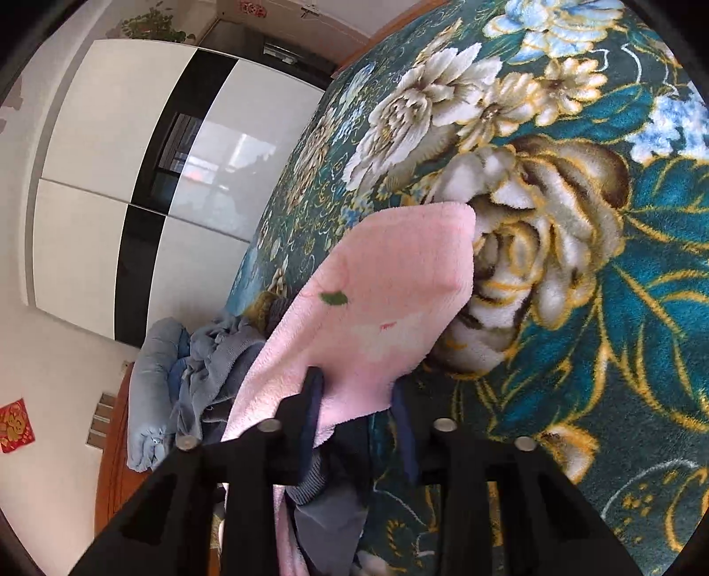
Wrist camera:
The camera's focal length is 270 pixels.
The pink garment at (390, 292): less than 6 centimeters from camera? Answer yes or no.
No.

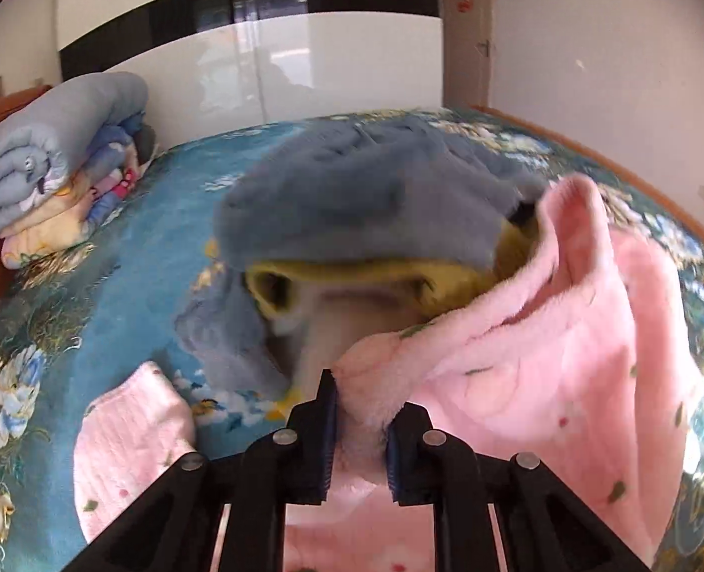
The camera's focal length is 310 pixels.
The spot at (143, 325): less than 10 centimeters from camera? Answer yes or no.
No.

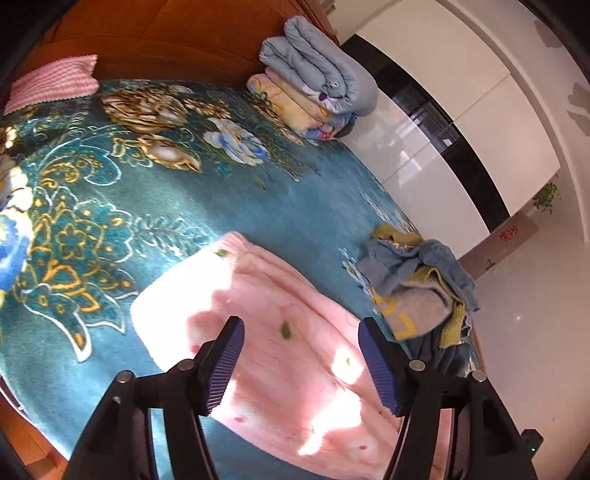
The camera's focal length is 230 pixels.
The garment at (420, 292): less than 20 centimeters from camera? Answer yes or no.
No.

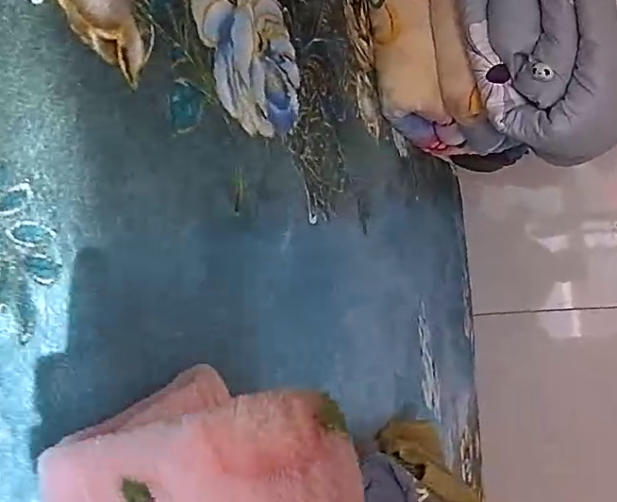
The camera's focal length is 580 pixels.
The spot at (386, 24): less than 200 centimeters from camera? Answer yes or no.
Yes.

